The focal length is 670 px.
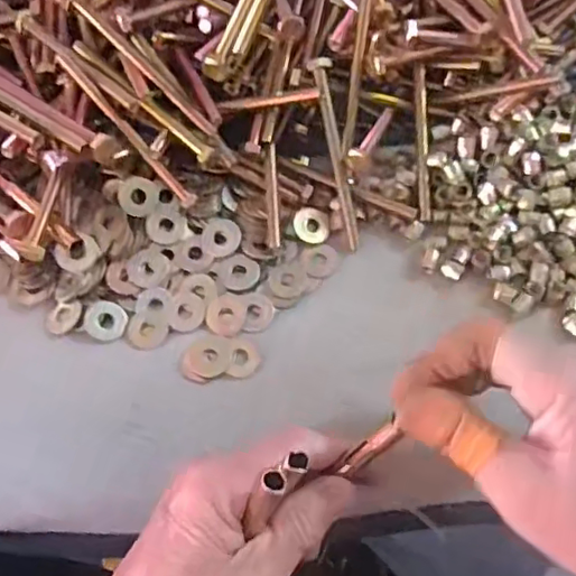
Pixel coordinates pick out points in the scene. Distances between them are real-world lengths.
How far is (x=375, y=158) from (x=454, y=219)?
5.7 cm

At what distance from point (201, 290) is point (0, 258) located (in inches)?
4.66

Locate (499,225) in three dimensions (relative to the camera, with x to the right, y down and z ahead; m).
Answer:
(0.114, -0.033, 0.362)

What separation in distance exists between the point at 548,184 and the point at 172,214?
0.206 metres

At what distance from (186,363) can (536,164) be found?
0.214 m

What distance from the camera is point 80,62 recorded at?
0.375 metres

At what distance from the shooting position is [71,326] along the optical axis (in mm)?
357

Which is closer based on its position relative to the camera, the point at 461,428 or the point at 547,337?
the point at 461,428

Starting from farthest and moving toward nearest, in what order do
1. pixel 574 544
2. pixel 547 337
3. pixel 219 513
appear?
pixel 547 337 → pixel 219 513 → pixel 574 544

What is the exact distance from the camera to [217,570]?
24.3cm

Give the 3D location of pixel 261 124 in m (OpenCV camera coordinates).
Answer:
(-0.015, -0.090, 0.378)

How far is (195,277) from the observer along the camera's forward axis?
362mm

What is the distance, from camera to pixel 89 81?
371 mm

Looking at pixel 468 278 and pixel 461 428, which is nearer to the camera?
pixel 461 428

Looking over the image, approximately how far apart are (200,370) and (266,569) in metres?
0.119

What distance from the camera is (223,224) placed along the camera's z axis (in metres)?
0.371

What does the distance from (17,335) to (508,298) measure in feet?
0.854

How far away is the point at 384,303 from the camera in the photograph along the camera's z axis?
1.153 feet

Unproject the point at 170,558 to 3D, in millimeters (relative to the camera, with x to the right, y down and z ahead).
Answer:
(-44, 101, 246)

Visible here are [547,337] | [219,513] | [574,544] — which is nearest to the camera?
[574,544]

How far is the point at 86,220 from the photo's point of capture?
389 millimetres

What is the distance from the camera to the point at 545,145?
0.360 meters

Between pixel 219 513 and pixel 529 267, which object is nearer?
pixel 219 513
